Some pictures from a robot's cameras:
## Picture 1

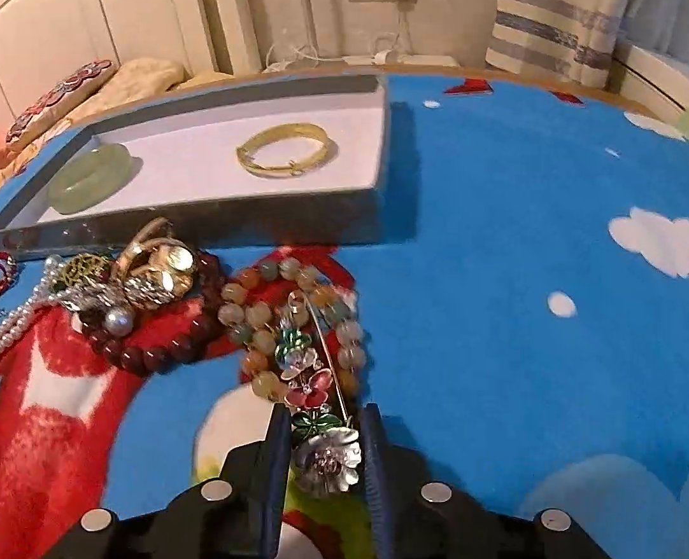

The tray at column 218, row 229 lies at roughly 186 mm from the camera.
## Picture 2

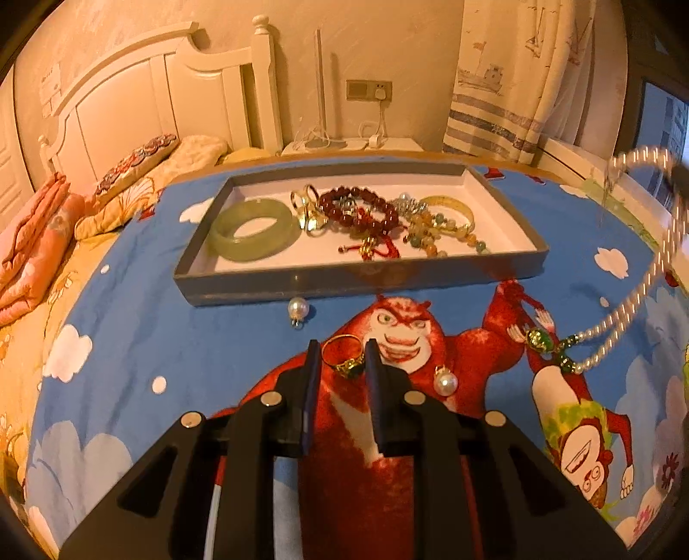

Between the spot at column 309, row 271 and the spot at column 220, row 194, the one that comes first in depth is the spot at column 309, row 271.
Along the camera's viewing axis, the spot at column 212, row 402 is 130 mm out.
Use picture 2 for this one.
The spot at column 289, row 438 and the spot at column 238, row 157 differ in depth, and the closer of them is the spot at column 289, row 438.
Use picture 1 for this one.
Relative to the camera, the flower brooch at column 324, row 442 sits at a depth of 114 mm.
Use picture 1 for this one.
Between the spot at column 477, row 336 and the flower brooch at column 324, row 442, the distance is 72 mm.
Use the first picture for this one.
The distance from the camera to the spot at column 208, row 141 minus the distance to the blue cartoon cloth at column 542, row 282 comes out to 126 mm.
